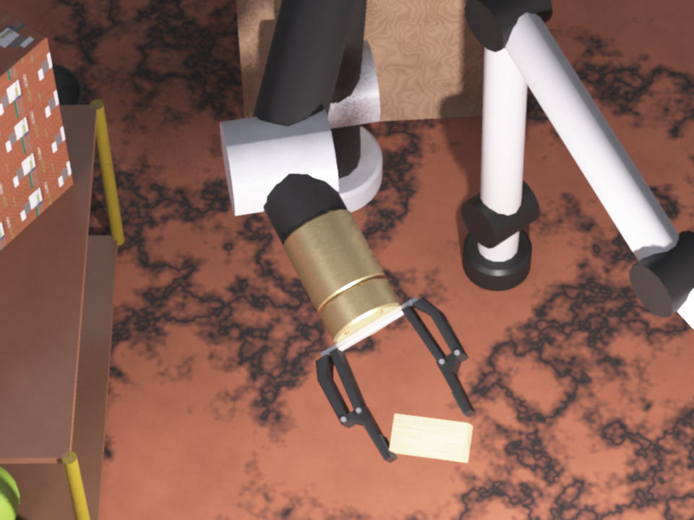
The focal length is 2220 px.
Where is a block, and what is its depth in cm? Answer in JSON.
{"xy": [431, 438], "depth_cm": 185.1}
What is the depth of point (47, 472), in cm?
213.3
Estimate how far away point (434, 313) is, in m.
1.87
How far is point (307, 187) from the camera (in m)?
1.90
